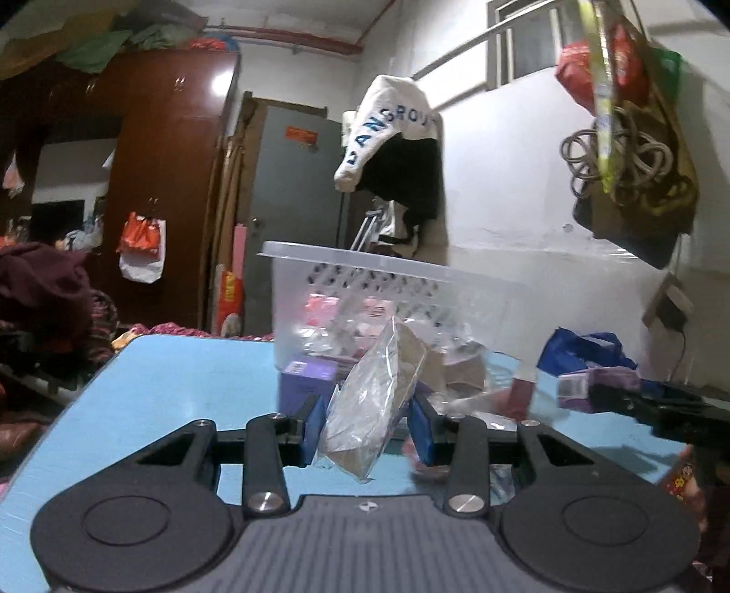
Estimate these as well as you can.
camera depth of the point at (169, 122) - 178cm.
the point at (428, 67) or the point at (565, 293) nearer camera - The point at (565, 293).
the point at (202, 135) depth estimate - 190cm.
